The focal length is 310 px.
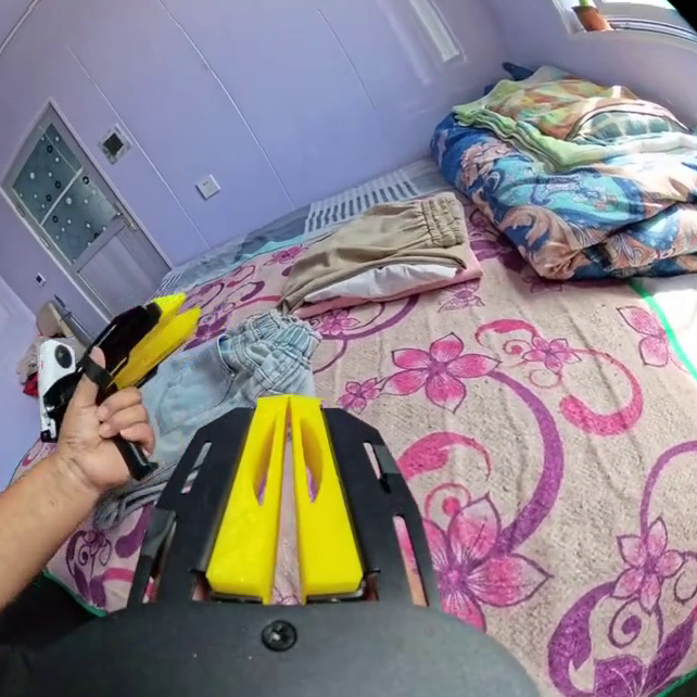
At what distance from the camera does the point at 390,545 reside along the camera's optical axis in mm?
62

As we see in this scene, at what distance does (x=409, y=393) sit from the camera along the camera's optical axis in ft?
1.130

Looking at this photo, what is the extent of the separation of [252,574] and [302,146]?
153.2 cm

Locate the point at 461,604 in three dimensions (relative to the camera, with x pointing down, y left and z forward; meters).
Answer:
(0.178, -0.094, 0.170)

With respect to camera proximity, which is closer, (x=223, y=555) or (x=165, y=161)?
(x=223, y=555)

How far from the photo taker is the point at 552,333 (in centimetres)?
34.6

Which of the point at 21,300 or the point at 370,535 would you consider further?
the point at 21,300

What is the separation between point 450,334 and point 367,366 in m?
0.117

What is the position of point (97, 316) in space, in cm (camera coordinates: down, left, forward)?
(-31.7, 181.4, 177.6)

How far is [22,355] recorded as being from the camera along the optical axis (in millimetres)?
1565

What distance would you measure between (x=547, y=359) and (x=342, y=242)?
1.404 feet

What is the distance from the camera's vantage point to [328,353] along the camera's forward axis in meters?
0.457

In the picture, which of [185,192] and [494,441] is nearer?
[494,441]

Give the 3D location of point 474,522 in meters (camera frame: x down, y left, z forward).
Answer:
(0.135, -0.109, 0.217)

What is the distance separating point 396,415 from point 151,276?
1.897 meters

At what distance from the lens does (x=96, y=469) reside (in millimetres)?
206

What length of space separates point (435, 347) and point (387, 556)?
13.82 inches

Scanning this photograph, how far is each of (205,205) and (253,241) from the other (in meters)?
0.453

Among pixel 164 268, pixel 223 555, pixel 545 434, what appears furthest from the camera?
pixel 164 268

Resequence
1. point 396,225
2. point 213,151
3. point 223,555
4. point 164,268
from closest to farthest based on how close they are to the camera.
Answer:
point 223,555 → point 396,225 → point 213,151 → point 164,268

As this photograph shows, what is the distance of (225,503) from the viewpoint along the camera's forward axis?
6.7 centimetres

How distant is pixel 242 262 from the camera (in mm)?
1080

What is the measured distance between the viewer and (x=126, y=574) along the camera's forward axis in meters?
0.250
